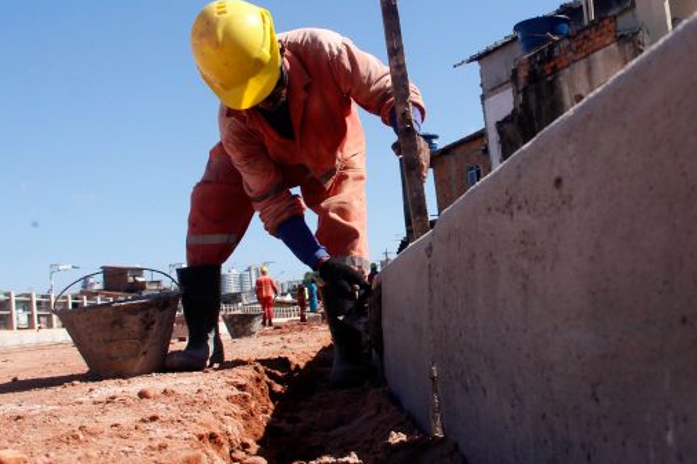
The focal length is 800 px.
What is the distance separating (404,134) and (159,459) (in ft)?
9.33

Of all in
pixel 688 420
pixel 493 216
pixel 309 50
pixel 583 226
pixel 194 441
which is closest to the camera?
pixel 688 420

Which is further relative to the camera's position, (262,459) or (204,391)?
(204,391)

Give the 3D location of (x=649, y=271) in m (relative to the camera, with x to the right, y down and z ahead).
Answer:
(0.45, 0.06, 1.16)

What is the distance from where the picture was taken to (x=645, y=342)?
1.20 m

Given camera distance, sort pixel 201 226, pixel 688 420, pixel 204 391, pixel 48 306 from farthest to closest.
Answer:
pixel 48 306 > pixel 201 226 > pixel 204 391 > pixel 688 420

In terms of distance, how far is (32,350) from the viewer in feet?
62.0

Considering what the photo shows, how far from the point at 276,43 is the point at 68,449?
3.01 m

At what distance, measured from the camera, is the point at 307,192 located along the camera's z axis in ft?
20.4

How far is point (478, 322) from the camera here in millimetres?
2201

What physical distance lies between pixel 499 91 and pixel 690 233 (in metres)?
26.7

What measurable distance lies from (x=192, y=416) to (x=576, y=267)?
243 cm

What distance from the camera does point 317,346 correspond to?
335 inches

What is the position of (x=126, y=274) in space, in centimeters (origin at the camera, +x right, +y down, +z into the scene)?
(-274, 52, 1031)

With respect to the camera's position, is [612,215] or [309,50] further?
[309,50]

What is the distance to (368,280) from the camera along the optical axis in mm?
5286

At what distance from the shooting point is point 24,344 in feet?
78.0

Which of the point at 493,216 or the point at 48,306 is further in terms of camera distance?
the point at 48,306

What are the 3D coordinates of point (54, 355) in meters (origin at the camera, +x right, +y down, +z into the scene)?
(-4.52, 1.90, 13.01)

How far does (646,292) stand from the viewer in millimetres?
1181

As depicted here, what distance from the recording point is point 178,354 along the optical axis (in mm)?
6294

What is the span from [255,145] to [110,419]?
8.50 feet

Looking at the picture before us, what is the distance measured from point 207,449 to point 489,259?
1485mm
